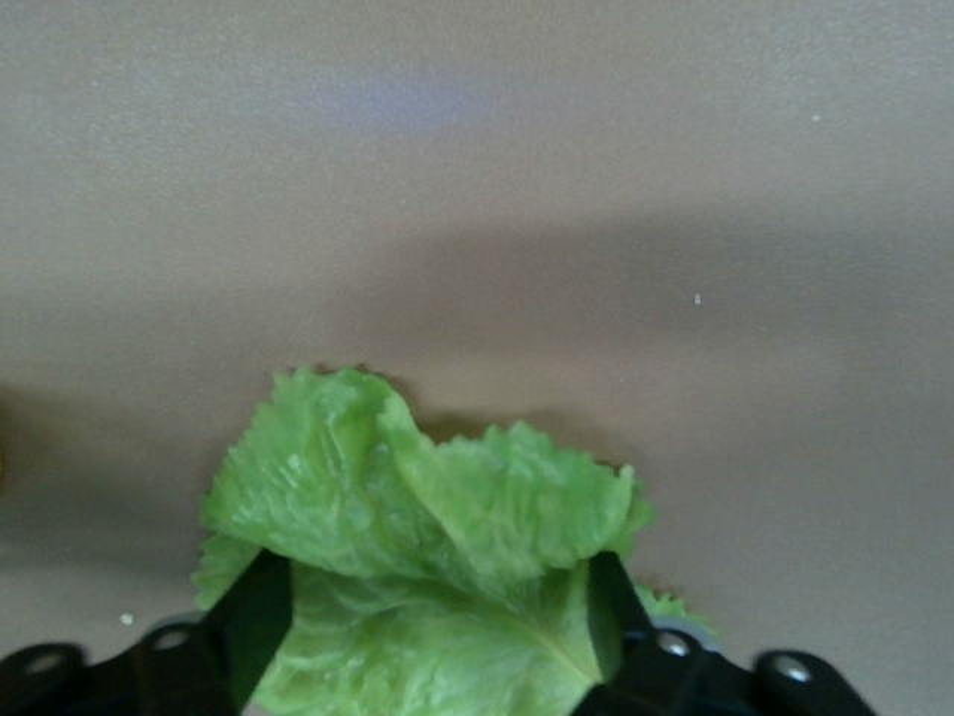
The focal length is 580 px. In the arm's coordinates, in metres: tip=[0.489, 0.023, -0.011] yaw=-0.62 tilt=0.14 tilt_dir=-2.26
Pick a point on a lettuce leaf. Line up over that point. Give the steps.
Lettuce leaf: at (438, 555)
Where the gripper would land: (442, 570)
Error right in the picture ≈ 0.001 m
Error up in the picture ≈ 0.016 m
Picture right, in the arm's axes = (cos(yaw), sin(yaw)) = (cos(-0.62), sin(-0.62)) = (0.814, -0.581)
Picture up, in the arm's axes = (-sin(yaw), cos(yaw)) = (0.581, 0.814)
Move = error right × picture right + error up × picture up = 0.001 × (0.814, -0.581) + 0.016 × (0.581, 0.814) = (0.010, 0.012) m
New position = tip + move = (0.489, 0.023) + (0.010, 0.012) = (0.499, 0.035) m
Distance to move = √(0.010² + 0.012²) = 0.016 m
Already lined up (within 0.02 m)? 0.016 < 0.02, so yes
